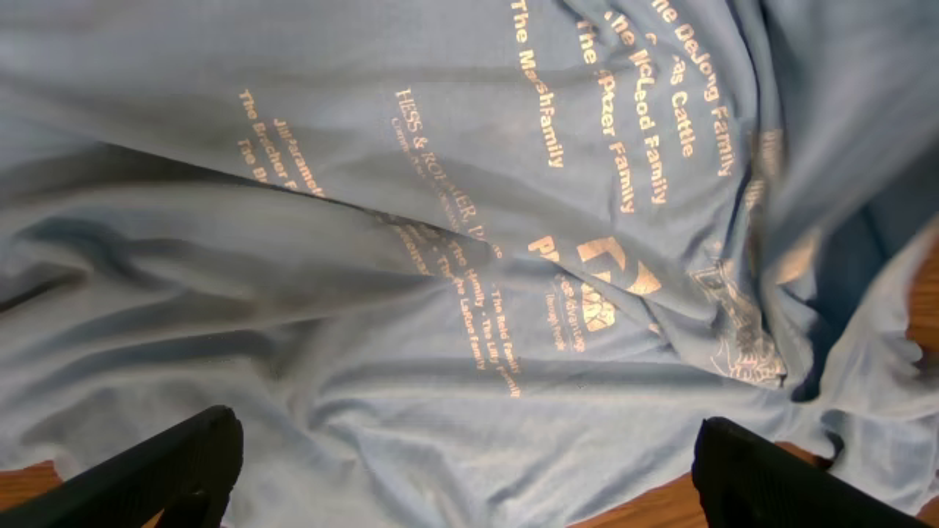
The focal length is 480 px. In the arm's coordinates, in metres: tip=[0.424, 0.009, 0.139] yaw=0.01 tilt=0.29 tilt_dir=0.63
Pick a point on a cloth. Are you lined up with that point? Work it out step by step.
Cloth: at (490, 233)
Spot straight below the gripper: (399, 250)
Offset right in the image ≈ 0.045 m
Offset up in the image ≈ 0.006 m
Image right, in the arm's axes = (cos(yaw), sin(yaw)) = (cos(0.01), sin(0.01)) = (1.000, 0.010)
Image up, in the arm's axes = (-sin(yaw), cos(yaw)) = (-0.010, 1.000)
Move = offset right × image right + offset up × image up = 0.045 × (1.000, 0.010) + 0.006 × (-0.010, 1.000) = (0.045, 0.006) m
Goal = tip + move = (0.424, 0.009) + (0.045, 0.006) = (0.469, 0.015) m
Length of the move = √(0.045² + 0.006²) = 0.045 m
Lined up (within 0.02 m)? 0.045 ≥ 0.02, so no
